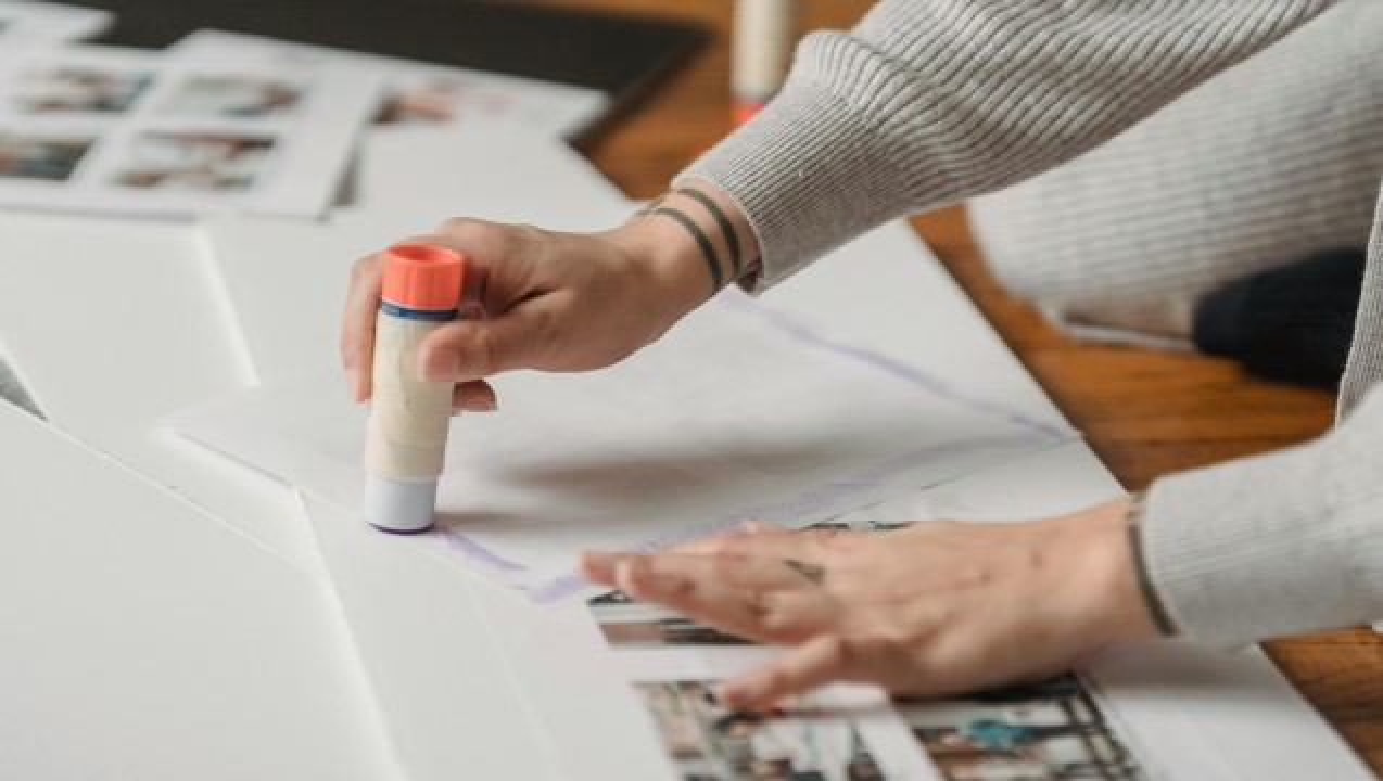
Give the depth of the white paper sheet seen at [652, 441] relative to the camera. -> 103.9 centimetres.
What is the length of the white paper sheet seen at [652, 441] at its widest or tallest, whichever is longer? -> 30.6 centimetres.
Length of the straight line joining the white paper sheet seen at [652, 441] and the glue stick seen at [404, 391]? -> 13.5 centimetres.
